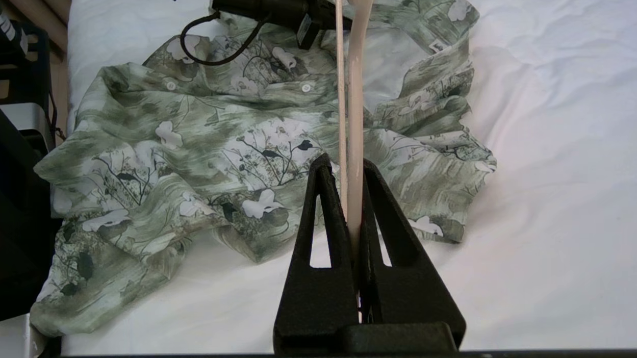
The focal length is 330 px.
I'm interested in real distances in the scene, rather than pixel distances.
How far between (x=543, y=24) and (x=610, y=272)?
0.349 m

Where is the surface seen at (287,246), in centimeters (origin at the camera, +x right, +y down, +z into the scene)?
(-3.4, 7.4, 35.5)

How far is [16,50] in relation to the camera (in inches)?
20.46

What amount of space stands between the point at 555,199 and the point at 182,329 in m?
0.405

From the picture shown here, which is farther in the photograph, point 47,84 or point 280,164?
point 47,84

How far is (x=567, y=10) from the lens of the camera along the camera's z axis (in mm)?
468

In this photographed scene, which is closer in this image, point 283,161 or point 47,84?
point 283,161

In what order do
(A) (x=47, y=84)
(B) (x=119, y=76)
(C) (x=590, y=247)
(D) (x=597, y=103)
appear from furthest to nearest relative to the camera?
(A) (x=47, y=84)
(B) (x=119, y=76)
(D) (x=597, y=103)
(C) (x=590, y=247)

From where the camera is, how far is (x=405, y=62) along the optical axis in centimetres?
45.6

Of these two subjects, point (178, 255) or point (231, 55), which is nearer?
point (178, 255)

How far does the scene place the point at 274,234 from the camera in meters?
0.350

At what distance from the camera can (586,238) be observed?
0.318 meters

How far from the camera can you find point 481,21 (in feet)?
1.562

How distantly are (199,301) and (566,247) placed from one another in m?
0.371

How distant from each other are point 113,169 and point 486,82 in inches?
18.81

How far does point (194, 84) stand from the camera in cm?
47.8

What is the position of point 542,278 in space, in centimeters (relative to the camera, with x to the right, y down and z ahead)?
(21.3, 9.4, 30.7)

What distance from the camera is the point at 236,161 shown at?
1.304 feet

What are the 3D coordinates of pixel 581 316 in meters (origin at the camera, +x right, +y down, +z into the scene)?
(0.235, 0.123, 0.287)

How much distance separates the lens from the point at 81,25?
607mm

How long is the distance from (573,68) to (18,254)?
2.222ft

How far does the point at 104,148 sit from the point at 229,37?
0.235 meters

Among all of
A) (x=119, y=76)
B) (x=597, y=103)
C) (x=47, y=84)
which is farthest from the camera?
(x=47, y=84)
